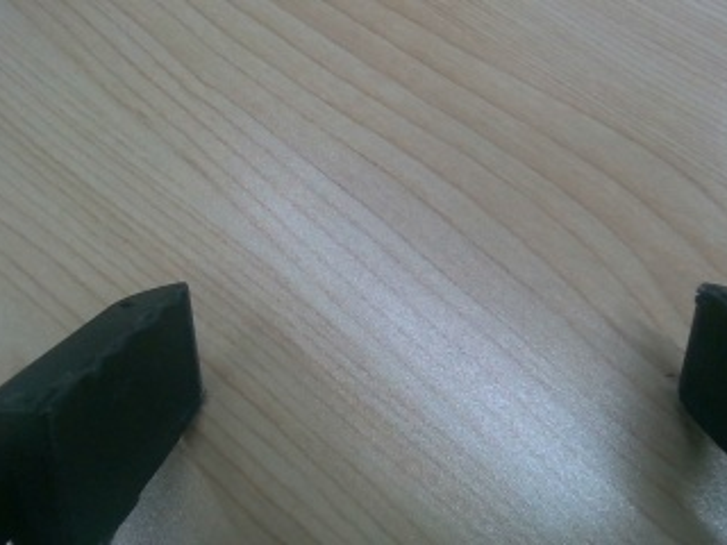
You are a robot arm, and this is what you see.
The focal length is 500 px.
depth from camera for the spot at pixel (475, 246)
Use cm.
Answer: That's 10.9 centimetres.
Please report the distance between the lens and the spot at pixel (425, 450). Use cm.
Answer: Its depth is about 9.1 centimetres.
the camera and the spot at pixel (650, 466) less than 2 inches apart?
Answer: no
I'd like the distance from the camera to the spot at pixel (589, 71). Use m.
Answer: Depth: 0.131 metres.
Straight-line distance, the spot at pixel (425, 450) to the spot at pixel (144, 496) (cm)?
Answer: Estimated: 5.2 centimetres.
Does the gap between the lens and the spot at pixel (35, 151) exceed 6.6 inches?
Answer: no
